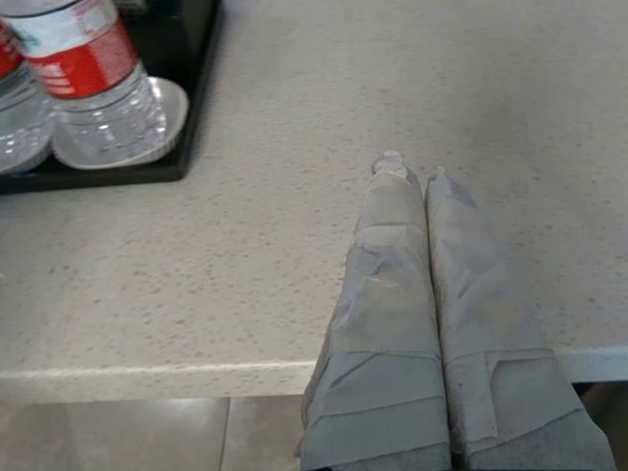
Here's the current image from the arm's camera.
Prompt: How far is the point at column 617, row 82 to the point at column 251, row 373?
1) 0.646 metres
2) 0.152 metres
3) 0.074 metres
4) 0.314 metres
Response: 4

Prompt: At what distance from the camera does the point at column 617, row 82 appear?
1) 0.218 metres
2) 0.381 metres
Response: 2

Prompt: camera to the point at column 251, row 373 distance pls
1) 0.288 metres
2) 0.549 metres
Response: 1

Prompt: Which is more close to camera, the point at column 488, row 16 or the point at column 365, row 146?
1) the point at column 488, row 16
2) the point at column 365, row 146
Response: 2

Prompt: How far is the point at column 368, row 114 from me, looking through this camera?
1) 0.386 metres
2) 0.847 metres
Response: 1

Prompt: In this image, which is closer: the point at column 228, row 94 or the point at column 262, row 313?
1) the point at column 262, row 313
2) the point at column 228, row 94
Response: 1

